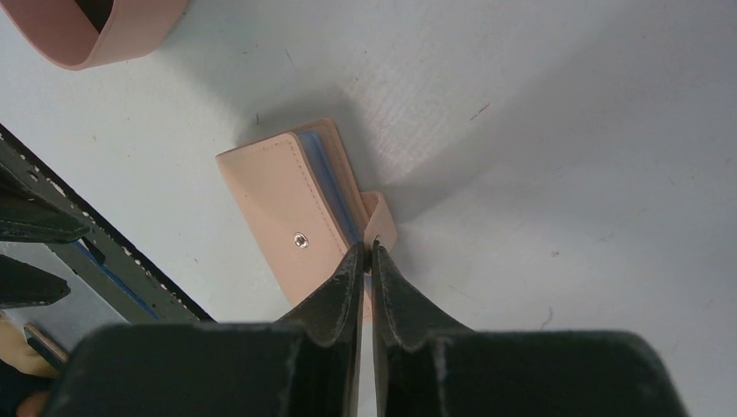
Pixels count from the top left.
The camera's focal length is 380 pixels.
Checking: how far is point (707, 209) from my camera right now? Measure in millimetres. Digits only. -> 129
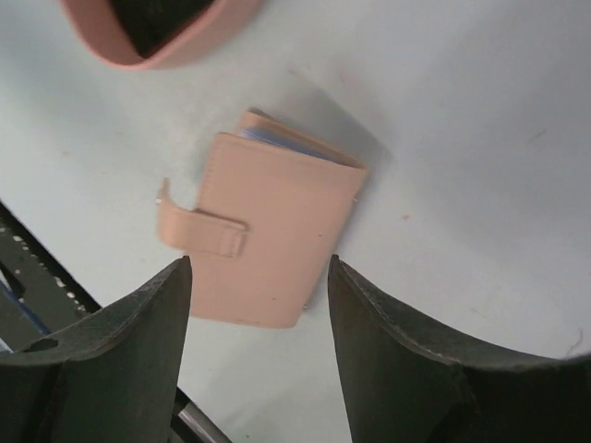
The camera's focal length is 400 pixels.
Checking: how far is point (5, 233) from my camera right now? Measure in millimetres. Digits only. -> 318
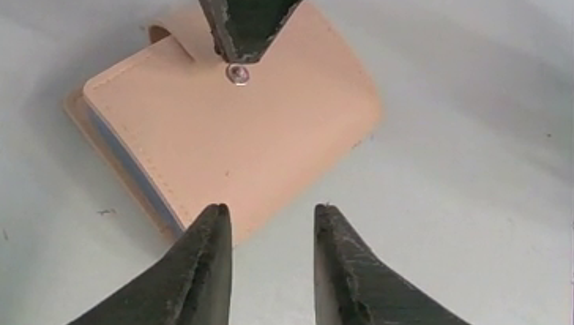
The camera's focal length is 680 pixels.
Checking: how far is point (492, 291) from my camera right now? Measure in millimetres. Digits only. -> 292
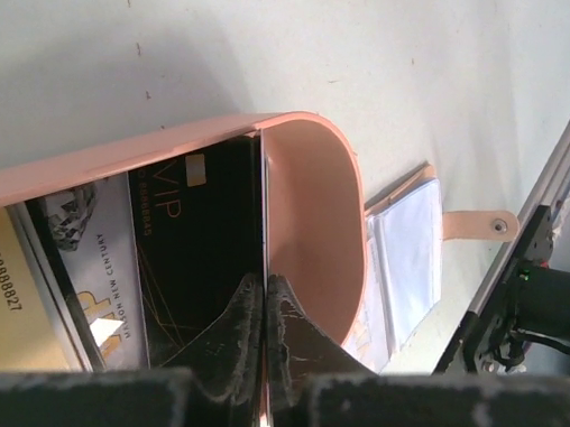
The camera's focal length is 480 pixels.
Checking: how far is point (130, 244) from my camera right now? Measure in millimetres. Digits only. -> 157
